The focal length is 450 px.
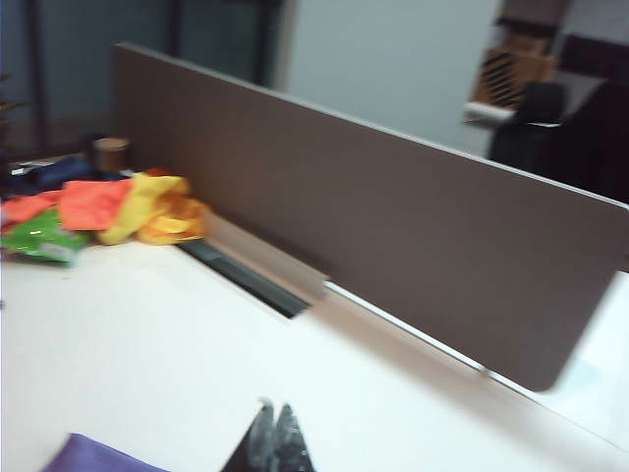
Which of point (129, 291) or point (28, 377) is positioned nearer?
point (28, 377)

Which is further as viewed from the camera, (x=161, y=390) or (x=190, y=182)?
(x=190, y=182)

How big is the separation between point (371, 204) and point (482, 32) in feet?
6.34

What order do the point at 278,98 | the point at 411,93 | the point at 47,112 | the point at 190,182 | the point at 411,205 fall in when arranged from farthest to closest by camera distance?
1. the point at 47,112
2. the point at 411,93
3. the point at 190,182
4. the point at 278,98
5. the point at 411,205

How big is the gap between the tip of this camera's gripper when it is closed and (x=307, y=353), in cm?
66.0

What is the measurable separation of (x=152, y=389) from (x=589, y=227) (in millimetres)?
628

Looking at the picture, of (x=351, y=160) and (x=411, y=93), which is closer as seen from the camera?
(x=351, y=160)

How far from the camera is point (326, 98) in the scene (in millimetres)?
2063

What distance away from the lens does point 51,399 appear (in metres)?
0.58

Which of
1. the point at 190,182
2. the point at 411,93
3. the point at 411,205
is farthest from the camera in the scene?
the point at 411,93

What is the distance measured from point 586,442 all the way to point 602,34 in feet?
14.66

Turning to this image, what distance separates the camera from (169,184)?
0.97 meters

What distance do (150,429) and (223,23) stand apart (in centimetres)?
348.0

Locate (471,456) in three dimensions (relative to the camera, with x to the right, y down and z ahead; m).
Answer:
(0.204, 0.300, 0.606)

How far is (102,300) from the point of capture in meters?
0.78

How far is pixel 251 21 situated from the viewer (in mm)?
3570

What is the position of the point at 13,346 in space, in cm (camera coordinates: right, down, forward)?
(-44.7, 16.3, 65.2)

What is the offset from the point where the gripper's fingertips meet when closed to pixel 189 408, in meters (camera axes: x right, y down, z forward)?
(-0.167, 0.197, 0.509)

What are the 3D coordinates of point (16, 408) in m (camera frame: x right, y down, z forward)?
(-0.384, 0.220, 0.563)

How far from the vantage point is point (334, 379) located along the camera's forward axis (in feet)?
2.28

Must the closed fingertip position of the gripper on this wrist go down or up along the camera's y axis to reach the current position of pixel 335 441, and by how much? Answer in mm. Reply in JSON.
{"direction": "down", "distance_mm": 237}

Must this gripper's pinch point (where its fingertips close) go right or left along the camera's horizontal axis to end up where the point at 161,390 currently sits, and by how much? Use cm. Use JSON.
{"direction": "left", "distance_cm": 21.1}

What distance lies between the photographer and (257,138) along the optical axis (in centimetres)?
89.6

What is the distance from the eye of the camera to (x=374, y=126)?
0.75 meters

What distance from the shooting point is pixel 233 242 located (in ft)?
3.23

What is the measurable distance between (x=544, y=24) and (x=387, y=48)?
2988 mm

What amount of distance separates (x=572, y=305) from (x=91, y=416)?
0.66 metres
